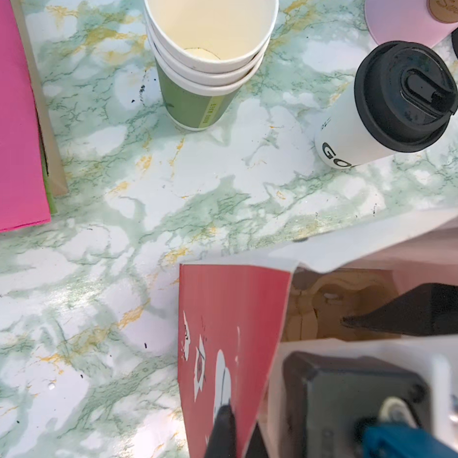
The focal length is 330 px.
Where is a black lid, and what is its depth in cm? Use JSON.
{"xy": [406, 94], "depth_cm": 26.0}
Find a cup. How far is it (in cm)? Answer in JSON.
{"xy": [211, 5], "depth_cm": 26.2}
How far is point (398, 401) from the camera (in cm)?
8.8
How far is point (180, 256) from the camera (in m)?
0.34
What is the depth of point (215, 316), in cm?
12.8
